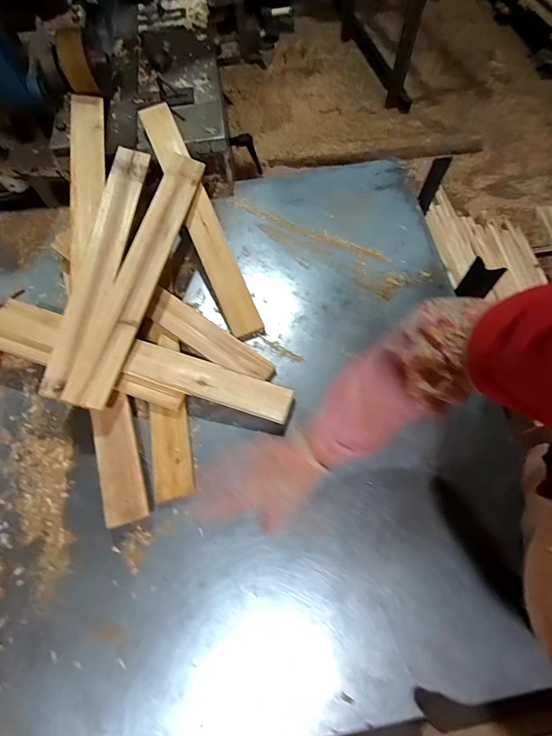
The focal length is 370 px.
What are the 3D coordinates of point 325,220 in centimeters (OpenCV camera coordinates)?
(10.3, -30.7, 76.4)

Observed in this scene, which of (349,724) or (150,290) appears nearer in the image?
(349,724)

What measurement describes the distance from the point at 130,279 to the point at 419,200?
0.59m

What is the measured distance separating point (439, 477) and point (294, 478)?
24.6 cm

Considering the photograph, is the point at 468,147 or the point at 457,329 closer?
the point at 457,329

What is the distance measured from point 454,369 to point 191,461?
0.41 meters

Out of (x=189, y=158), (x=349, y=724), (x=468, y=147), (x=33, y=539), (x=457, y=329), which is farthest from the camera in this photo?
(x=468, y=147)

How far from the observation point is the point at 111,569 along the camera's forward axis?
520 millimetres

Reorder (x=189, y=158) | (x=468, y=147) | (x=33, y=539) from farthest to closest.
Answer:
(x=468, y=147)
(x=189, y=158)
(x=33, y=539)

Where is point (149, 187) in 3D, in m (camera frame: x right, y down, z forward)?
(-0.272, -0.388, 0.789)

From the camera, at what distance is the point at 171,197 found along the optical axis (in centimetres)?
66.8

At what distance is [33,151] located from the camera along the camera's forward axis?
76.9cm

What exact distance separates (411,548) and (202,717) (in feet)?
1.11

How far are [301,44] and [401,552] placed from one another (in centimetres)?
261.7

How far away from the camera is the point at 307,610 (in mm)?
503

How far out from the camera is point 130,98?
0.78 meters

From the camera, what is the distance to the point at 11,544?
1.742ft

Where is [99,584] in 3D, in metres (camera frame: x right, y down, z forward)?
(-0.247, 0.302, 0.513)

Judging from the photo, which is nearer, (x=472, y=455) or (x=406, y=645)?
(x=406, y=645)

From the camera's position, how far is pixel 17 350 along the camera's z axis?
1.960 ft

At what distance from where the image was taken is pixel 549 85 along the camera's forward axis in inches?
69.23

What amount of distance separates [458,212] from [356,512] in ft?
2.48

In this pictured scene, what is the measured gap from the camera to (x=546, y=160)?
157.2cm
